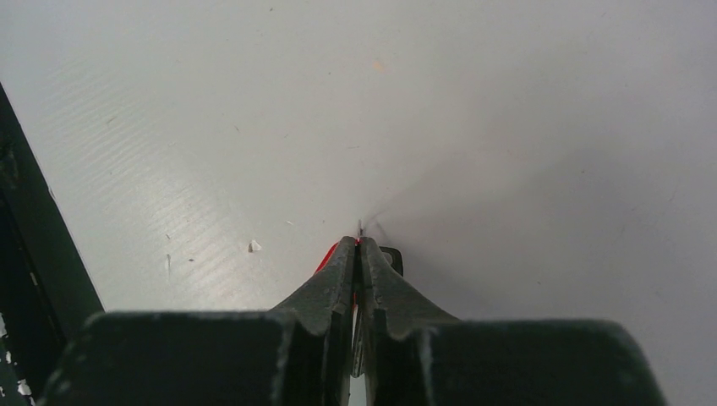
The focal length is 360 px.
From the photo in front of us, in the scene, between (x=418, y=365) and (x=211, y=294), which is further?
(x=211, y=294)

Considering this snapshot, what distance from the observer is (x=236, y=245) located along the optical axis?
0.524 ft

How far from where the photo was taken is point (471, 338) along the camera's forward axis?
3.2 cm

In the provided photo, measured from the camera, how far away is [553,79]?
0.542ft

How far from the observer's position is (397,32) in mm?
174

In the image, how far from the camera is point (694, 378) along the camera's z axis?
0.457 ft

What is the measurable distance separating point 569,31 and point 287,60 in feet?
0.441

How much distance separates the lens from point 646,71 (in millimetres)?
163

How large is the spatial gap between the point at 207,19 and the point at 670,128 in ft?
0.732

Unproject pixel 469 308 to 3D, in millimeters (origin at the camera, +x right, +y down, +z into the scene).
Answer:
(44, 43, 149)

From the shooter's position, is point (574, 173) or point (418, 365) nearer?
point (418, 365)

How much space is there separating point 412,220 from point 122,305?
0.434 feet

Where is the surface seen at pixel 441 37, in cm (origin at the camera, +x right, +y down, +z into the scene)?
(3.8, -7.9, 17.2)

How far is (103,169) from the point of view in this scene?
170 millimetres

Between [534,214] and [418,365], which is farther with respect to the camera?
[534,214]

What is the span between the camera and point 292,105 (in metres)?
0.170

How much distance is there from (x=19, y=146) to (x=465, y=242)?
0.727ft
